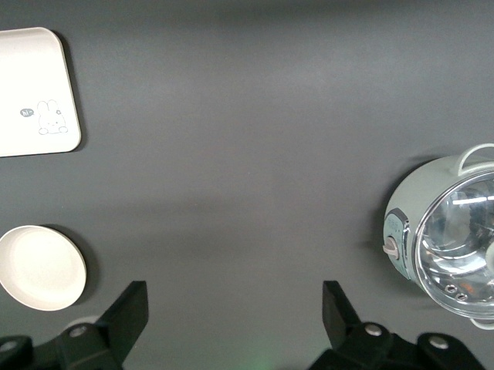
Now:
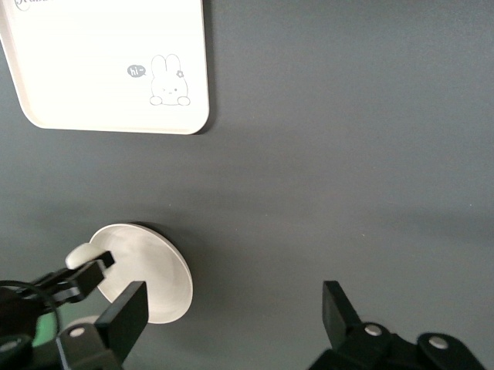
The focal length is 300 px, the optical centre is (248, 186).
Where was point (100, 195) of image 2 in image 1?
[6, 208]
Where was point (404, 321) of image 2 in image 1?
[239, 263]
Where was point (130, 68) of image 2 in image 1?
[22, 111]
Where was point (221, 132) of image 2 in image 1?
[92, 148]
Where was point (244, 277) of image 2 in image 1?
[126, 254]
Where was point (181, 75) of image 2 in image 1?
[59, 113]
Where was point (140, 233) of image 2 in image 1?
[42, 234]
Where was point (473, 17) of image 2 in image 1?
[217, 68]
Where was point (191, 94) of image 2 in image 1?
[67, 124]
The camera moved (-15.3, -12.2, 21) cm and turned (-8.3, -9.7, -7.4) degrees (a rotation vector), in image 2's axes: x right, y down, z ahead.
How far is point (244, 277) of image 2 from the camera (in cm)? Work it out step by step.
In image 1: (126, 254)
Lens distortion: small
With the camera's turn undone = (126, 254) rotated by (8.3, 9.7, 7.4) degrees = (179, 195)
Shift in y = 195 - 277 = -82 px
Pixels from centre = 195 - 186 = 9 px
Depth = (focal length * move down - pixels from centre * move ahead) / shift = (300 * (-12.2) - 9 * 21) / (-82) = (-3660 - 189) / (-82) = -3849 / (-82) = 46.9 cm
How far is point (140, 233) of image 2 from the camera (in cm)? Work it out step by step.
In image 1: (42, 234)
Lens distortion: small
With the camera's turn undone = (42, 234) rotated by (8.3, 9.7, 7.4) degrees = (109, 167)
Shift in y = 167 - 233 = -66 px
Pixels from centre = 167 - 186 = -19 px
Depth = (focal length * move down - pixels from centre * move ahead) / shift = (300 * (-12.2) - (-19) * 21) / (-66) = (-3660 - (-399)) / (-66) = -3261 / (-66) = 49.4 cm
